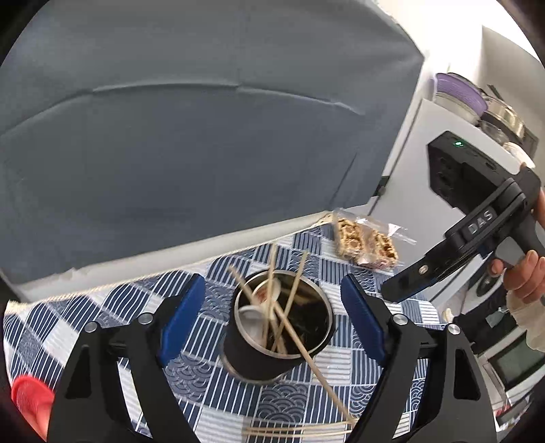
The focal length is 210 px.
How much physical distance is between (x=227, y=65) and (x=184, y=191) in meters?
0.213

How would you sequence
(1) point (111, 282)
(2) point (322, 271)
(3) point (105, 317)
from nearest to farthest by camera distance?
(3) point (105, 317)
(1) point (111, 282)
(2) point (322, 271)

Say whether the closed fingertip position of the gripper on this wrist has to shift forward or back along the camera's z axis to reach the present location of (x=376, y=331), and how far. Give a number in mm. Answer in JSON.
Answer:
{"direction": "back", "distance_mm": 59}

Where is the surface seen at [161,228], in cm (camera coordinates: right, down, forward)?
(-20.4, 1.2, 35.2)

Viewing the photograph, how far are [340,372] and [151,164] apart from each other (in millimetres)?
451

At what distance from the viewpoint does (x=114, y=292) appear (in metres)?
0.287

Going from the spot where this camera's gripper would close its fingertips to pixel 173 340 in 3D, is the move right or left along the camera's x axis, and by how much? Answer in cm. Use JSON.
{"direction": "left", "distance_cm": 3.8}

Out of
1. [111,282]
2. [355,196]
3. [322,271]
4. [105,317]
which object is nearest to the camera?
[105,317]

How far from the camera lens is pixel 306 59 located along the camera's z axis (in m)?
0.275

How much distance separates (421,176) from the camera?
2.021 feet

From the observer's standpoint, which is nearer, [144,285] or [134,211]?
[134,211]

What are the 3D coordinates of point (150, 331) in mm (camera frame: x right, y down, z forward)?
(-45, 40, 61)

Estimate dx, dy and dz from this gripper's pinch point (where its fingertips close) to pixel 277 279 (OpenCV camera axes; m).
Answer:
(0.007, 0.029, 0.098)

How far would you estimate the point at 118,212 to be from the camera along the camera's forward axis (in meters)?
0.280

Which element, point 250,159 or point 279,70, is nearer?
point 279,70

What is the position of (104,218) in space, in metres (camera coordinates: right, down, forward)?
(-0.278, -0.005, 0.267)

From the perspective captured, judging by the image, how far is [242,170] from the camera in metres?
0.369

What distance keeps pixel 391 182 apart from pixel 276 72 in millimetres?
664

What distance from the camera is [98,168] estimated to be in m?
0.216

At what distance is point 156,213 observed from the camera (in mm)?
325

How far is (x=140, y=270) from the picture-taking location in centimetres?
34.5

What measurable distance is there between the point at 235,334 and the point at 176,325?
12.0 centimetres

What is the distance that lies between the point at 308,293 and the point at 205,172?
0.246 metres

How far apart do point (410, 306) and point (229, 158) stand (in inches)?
21.03

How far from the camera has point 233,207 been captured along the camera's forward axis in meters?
0.419

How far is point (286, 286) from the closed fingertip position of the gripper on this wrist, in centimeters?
11.0

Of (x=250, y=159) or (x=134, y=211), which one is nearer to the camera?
(x=134, y=211)
